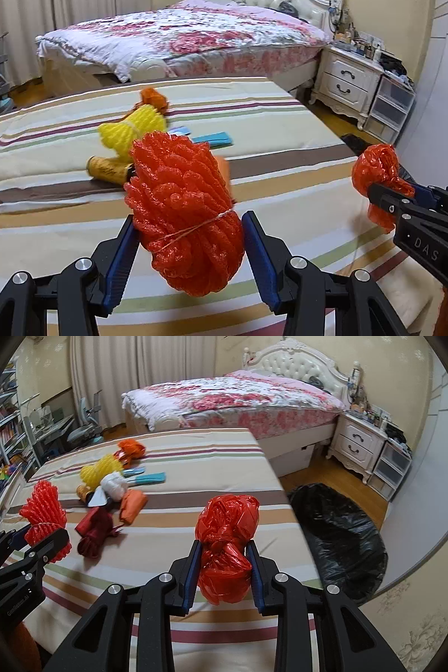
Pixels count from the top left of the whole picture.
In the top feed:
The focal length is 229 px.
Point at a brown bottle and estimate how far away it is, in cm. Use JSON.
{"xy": [107, 170], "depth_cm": 21.9}
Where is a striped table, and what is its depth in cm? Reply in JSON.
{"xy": [1, 195], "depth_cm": 20.6}
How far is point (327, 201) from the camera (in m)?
0.209
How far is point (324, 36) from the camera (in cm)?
130.4
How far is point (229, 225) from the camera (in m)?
0.102
